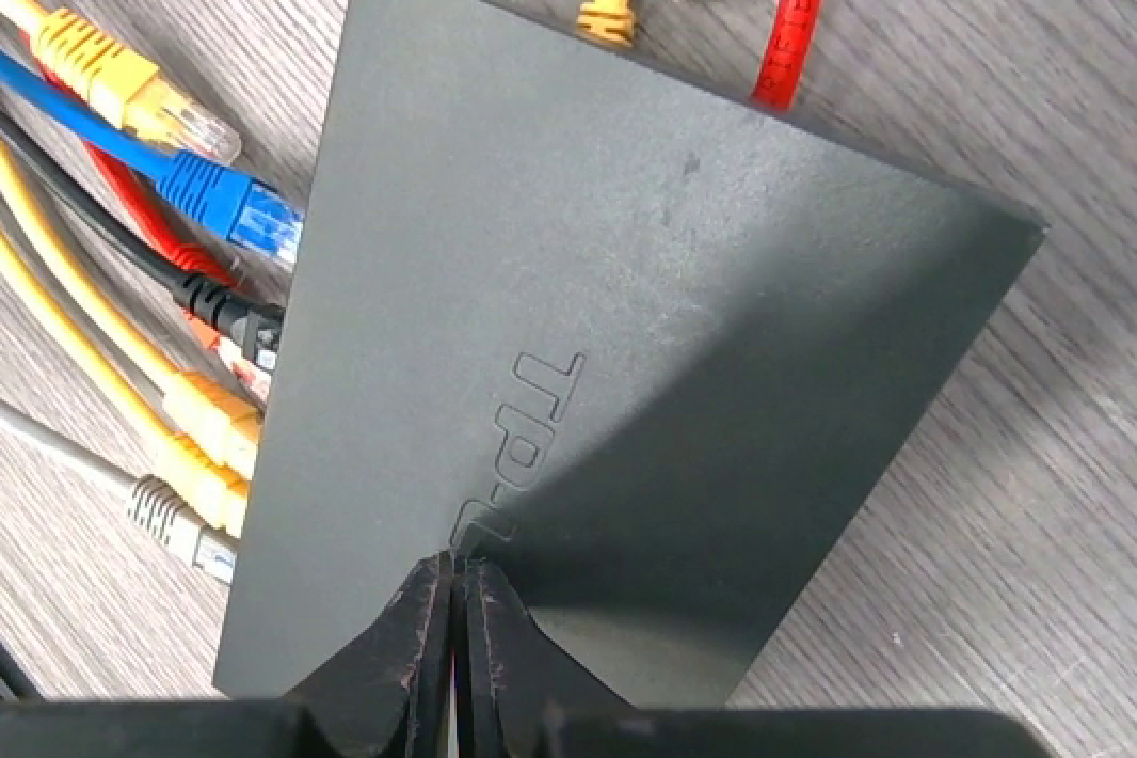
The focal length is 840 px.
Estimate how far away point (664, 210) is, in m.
0.113
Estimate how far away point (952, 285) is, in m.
0.101
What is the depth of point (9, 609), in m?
0.274
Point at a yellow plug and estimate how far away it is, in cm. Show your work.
Pixel: (116, 82)
Endpoints: (38, 30), (233, 160)
Span in the image = sqrt((233 - 38)^2 + (160 - 30)^2) = 234 px
Real span: about 4.9 cm
Depth = focal length * real span / span in the image = 840 * 4.9 / 234 = 17.6 cm
